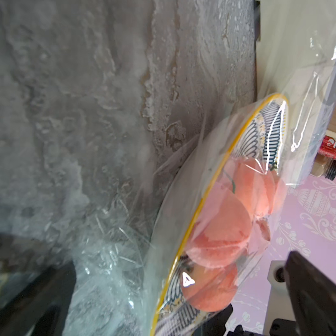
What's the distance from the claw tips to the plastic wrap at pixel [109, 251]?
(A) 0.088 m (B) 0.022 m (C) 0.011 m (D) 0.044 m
D
